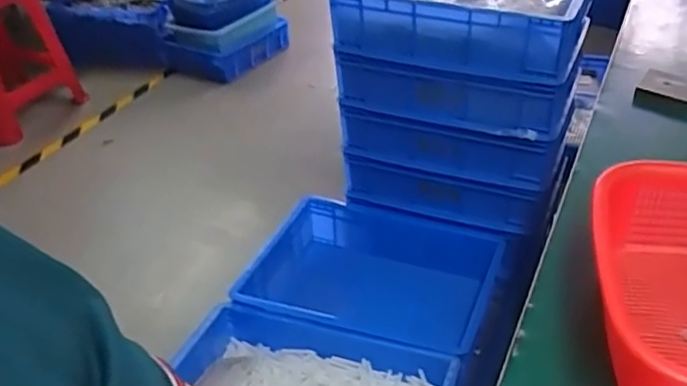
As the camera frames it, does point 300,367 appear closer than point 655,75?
No

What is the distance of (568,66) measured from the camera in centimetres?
97.7

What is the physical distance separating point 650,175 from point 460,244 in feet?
2.57

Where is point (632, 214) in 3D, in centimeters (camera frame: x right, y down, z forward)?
(21.6, 1.6, 46.8)

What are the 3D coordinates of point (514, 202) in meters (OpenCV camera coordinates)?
(0.310, 0.016, 1.155)

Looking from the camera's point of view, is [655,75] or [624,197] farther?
[655,75]

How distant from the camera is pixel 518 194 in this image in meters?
1.15

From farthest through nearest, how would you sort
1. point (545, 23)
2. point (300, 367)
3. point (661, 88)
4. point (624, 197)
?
point (300, 367), point (545, 23), point (661, 88), point (624, 197)

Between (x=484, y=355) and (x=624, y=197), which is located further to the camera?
(x=484, y=355)

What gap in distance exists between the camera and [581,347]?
42.2 centimetres

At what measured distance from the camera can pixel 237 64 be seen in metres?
2.39

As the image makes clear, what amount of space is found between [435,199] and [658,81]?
0.58m

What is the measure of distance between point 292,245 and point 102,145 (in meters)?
1.18

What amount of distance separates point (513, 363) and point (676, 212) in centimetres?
17.7

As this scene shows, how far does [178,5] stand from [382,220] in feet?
4.80

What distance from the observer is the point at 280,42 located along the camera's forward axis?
2479mm

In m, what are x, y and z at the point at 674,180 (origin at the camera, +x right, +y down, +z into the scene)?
(0.243, -0.009, 0.455)

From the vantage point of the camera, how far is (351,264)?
1298 mm

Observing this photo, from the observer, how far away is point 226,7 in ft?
7.81

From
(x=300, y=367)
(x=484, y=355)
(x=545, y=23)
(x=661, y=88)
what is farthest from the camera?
(x=484, y=355)

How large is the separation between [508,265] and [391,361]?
342mm

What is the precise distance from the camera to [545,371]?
41.0cm

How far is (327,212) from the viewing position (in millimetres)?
1294
